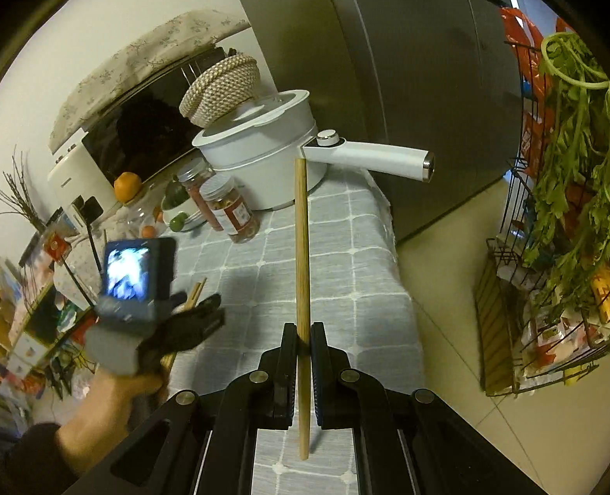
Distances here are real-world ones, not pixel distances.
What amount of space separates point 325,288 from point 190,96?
385 mm

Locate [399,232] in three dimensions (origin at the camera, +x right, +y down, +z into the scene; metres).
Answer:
(0.268, -0.045, 0.644)

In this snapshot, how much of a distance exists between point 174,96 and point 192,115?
0.195 meters

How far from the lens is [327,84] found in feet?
1.610

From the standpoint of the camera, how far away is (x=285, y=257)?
359 millimetres

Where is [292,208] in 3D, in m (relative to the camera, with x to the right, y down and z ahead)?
(-0.023, -0.072, 0.434)

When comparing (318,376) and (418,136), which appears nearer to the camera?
(318,376)

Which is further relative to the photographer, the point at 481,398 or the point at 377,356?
the point at 481,398

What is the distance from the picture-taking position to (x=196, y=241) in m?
0.467

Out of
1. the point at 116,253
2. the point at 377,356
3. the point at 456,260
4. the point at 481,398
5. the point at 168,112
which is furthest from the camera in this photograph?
the point at 456,260

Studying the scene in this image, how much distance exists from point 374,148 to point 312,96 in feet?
1.369

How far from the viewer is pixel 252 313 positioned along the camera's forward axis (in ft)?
1.015

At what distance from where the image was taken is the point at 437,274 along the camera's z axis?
0.591 metres

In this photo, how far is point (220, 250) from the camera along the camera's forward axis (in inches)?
16.62

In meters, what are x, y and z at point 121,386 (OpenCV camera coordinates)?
(-0.149, 0.108, 0.125)

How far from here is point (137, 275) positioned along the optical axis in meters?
0.163

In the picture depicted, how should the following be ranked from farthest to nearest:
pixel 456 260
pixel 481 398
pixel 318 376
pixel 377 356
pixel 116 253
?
pixel 456 260, pixel 481 398, pixel 377 356, pixel 116 253, pixel 318 376

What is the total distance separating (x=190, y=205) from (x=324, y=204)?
0.896 feet

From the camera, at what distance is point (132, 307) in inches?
6.10

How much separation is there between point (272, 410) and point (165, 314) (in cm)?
14.4

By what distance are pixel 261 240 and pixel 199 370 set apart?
0.762 ft

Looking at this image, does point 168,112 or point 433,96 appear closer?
point 433,96

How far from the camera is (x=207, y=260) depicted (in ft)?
1.357
